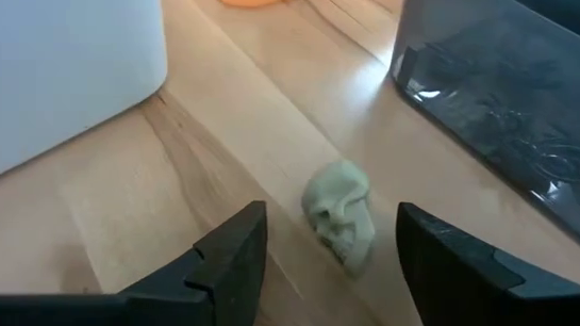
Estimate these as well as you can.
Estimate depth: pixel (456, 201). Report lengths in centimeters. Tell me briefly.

Roughly 12.1 centimetres from the viewpoint.

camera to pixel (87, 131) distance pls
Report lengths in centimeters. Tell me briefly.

12.9 centimetres, roughly.

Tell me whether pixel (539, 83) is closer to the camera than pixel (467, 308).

nope

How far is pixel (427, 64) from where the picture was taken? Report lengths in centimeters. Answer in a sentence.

Its depth is about 12.9 centimetres.

